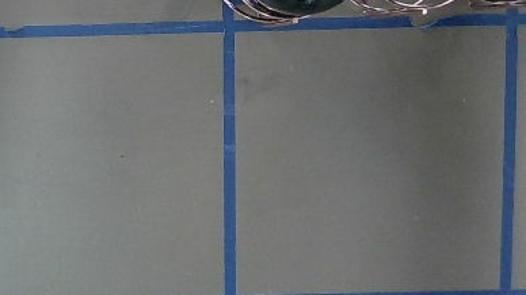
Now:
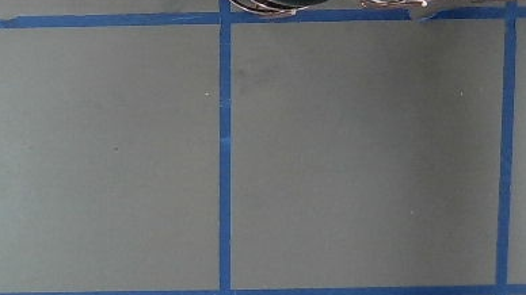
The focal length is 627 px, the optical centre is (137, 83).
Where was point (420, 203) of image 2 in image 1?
[424, 209]
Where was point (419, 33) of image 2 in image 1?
[421, 40]
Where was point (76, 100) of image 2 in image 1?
[82, 108]
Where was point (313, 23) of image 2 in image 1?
[315, 31]
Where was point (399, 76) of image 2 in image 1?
[401, 83]
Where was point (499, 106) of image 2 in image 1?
[501, 112]
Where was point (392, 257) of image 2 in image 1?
[396, 263]
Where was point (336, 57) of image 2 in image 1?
[339, 64]
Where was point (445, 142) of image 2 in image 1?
[448, 148]
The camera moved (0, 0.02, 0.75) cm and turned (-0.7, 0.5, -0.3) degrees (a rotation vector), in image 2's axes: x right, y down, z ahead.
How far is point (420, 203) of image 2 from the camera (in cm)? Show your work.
In image 1: (424, 209)
Lens distortion: small
Without the rotation = (424, 209) rotated by (0.7, -0.5, 0.3) degrees = (416, 202)
Disparity in x = 416 - 420 = -4 px, too small to triangulate
Depth ≈ 53.4 cm
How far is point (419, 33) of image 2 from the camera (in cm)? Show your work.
In image 1: (421, 40)
Lens distortion: small
Without the rotation = (421, 40) rotated by (0.7, -0.5, 0.3) degrees = (415, 34)
Disparity in x = 415 - 419 = -4 px, too small to triangulate
Depth ≈ 52.1 cm
